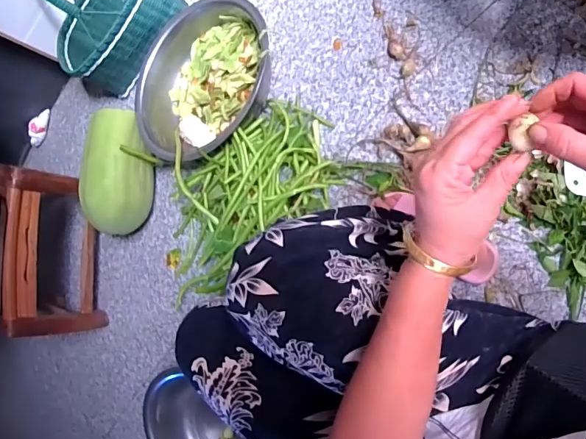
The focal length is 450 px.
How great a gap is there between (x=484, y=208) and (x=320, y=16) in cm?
66.7

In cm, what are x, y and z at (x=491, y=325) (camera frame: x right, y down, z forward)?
(16.5, 9.5, 35.5)

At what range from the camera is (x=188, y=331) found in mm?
429

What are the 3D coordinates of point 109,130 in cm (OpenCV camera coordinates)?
(-38.0, -16.4, 84.7)

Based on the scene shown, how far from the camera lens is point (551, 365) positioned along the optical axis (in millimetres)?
284

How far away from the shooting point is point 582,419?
24.4 cm

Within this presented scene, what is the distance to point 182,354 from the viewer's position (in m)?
0.431

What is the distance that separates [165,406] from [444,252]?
80.4 cm

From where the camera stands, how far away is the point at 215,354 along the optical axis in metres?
0.412

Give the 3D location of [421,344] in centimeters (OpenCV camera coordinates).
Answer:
(8.9, 9.2, 31.0)

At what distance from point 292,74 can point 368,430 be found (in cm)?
69.1

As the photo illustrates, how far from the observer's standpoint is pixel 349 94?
0.786 meters

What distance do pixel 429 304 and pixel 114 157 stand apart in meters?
0.731

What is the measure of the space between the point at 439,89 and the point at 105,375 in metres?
1.019

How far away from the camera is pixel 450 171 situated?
0.278m

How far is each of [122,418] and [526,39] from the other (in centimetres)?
123.2

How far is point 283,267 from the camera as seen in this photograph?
38.3 centimetres

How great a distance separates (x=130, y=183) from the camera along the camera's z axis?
87.3 centimetres
